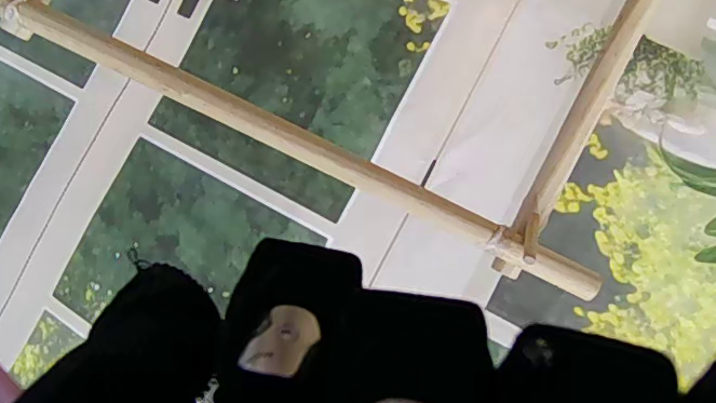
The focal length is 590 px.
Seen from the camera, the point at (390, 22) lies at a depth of 51.2 centimeters.
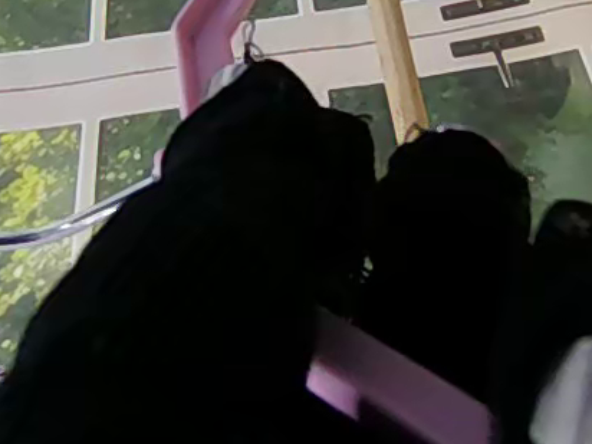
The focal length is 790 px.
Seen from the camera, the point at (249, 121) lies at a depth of 12.1 centimeters.
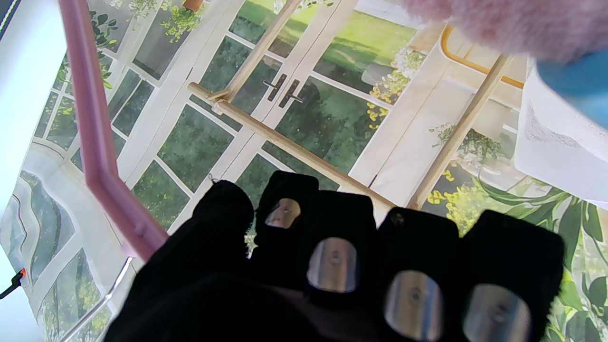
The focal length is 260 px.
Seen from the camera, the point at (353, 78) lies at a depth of 55.2 centimeters.
